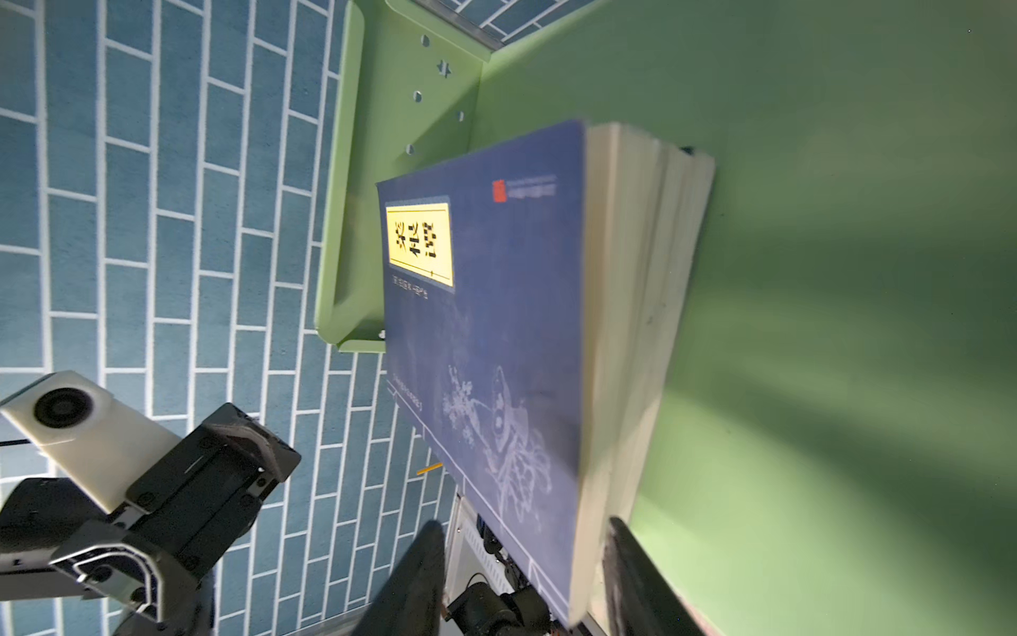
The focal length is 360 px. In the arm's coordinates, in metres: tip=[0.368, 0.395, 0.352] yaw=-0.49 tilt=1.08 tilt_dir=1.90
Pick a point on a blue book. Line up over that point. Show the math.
Blue book: at (520, 341)
Going straight down, the gripper lands at: (567, 522)
Gap right in the image ≈ -0.005 m
Gap up in the image ≈ 0.050 m
Image right, in the arm's axes = (cos(yaw), sin(yaw)) = (cos(-0.49), sin(-0.49)) = (0.882, -0.471)
Image up, in the arm's axes = (-sin(yaw), cos(yaw)) = (0.471, 0.882)
Move = gap right · image right + gap up · image up = -0.005 · (0.882, -0.471) + 0.050 · (0.471, 0.882) = (0.019, 0.046) m
Goal = tip + move = (0.368, 0.395) + (0.019, 0.046) = (0.387, 0.441) m
Length of the move = √(0.019² + 0.046²) = 0.050 m
Lined up before moving (within 0.02 m)? 0.050 ≥ 0.02, so no
